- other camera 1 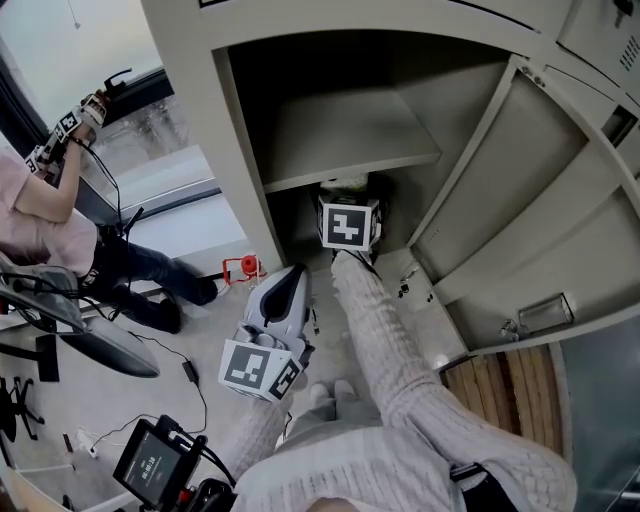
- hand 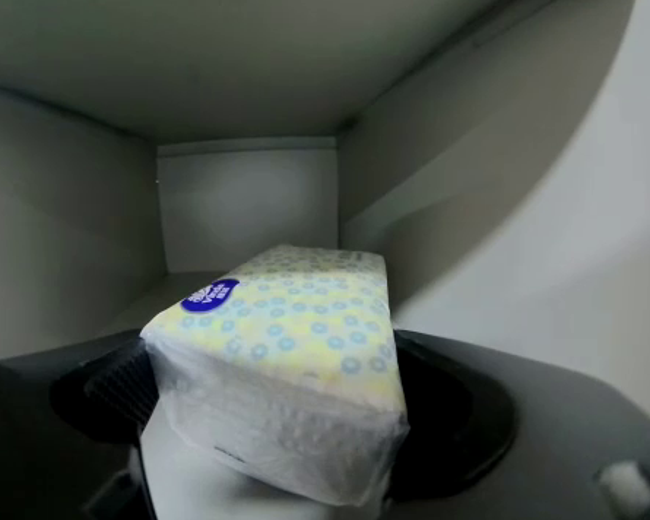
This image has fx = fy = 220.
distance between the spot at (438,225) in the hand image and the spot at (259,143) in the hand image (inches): 10
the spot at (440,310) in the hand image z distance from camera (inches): 6
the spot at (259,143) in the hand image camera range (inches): 11
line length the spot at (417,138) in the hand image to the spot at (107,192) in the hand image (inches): 12
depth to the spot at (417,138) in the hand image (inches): 6
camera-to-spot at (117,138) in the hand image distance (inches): 6
